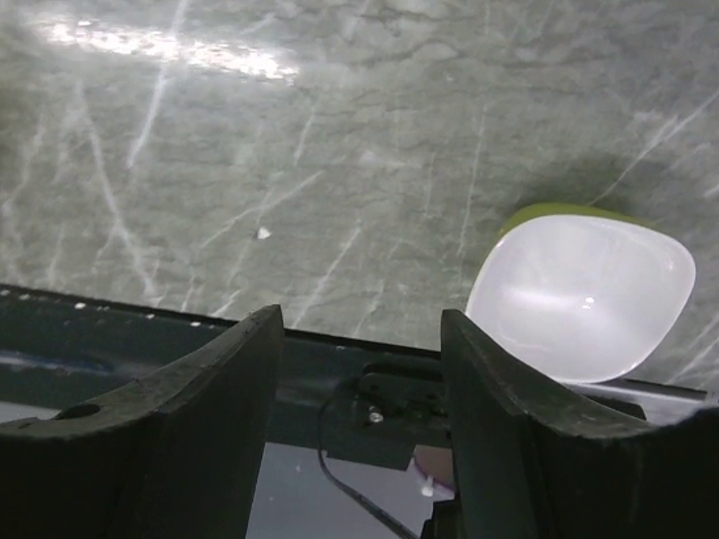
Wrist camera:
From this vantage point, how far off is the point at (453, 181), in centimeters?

27.4cm.

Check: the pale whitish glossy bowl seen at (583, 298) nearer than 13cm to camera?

No.

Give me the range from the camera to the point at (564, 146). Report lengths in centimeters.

25.5cm.

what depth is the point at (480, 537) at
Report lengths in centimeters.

9.2cm.

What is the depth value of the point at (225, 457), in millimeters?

99mm.

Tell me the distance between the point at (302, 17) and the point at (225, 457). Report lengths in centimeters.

20.2cm.

